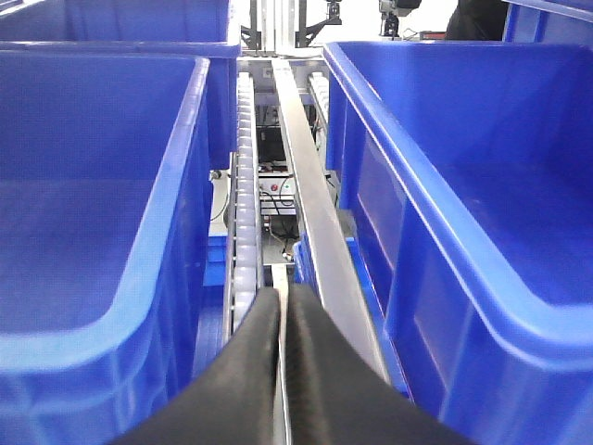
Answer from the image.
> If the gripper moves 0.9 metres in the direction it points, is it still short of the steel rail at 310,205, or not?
no
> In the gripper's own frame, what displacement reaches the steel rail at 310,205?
It's 1.3 inches to the right, 4.2 inches down and 13.5 inches forward in the gripper's frame.
